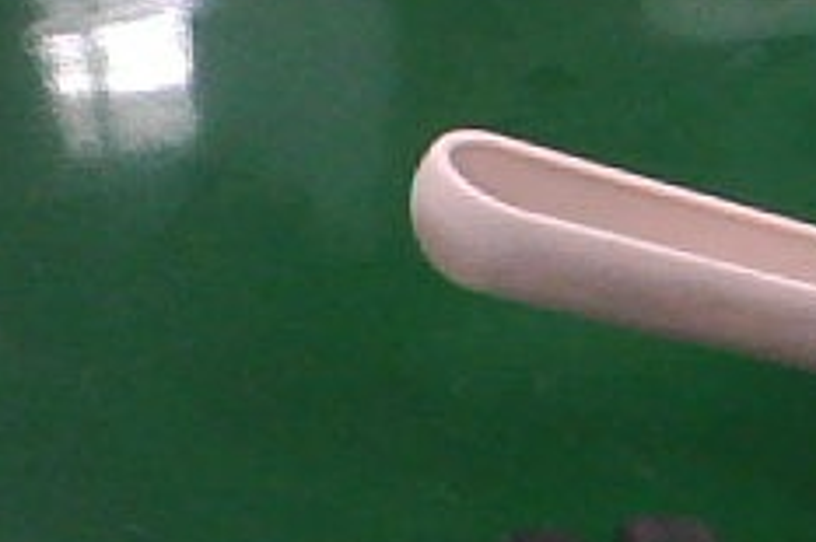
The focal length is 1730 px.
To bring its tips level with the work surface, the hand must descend 0.141 meters.
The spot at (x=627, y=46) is 0.000 meters above the work surface.
